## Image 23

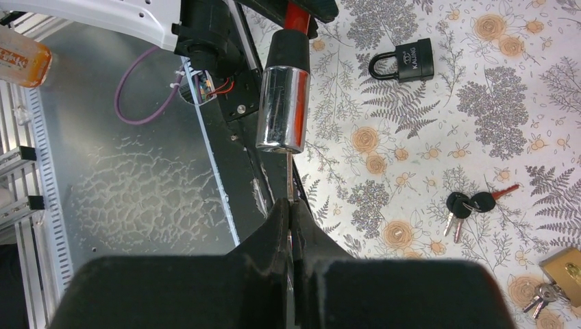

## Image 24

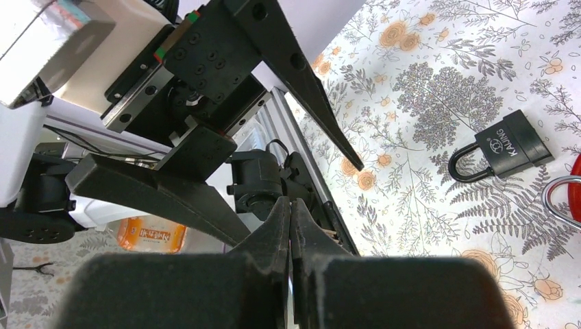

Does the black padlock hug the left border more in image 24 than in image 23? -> No.
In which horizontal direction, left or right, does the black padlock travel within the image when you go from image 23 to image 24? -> Right.
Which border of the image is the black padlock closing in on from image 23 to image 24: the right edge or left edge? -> Right edge.
